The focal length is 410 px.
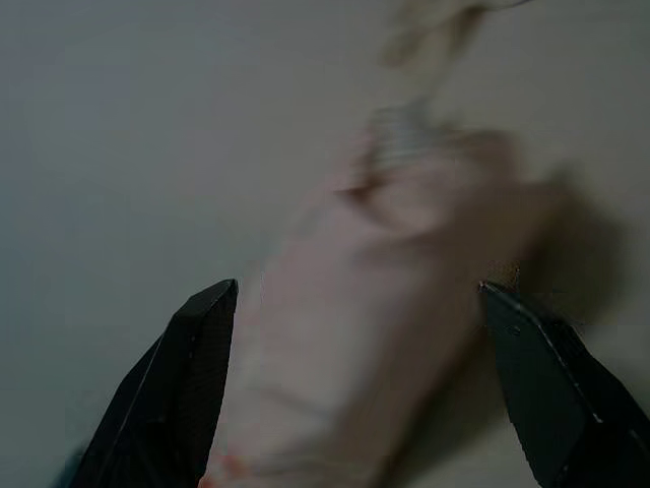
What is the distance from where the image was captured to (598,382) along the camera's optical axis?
7.1 cm

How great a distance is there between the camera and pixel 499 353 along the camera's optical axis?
10.2 cm

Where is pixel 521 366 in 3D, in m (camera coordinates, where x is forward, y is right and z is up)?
(0.090, 0.042, -0.028)

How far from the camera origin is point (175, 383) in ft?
0.231

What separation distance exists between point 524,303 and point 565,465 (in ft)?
0.104

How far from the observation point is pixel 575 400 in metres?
0.070

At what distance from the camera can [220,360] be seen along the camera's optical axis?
0.092m

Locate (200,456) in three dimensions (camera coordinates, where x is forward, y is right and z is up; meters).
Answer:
(0.079, -0.024, -0.042)

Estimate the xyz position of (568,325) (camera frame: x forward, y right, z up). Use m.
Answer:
(0.082, 0.048, -0.017)

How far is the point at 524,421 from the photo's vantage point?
8.7cm

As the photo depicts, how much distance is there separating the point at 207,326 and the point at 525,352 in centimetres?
6.7

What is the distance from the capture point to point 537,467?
0.267 ft

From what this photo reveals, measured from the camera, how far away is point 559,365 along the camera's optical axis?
0.247 ft

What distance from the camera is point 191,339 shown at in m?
0.079
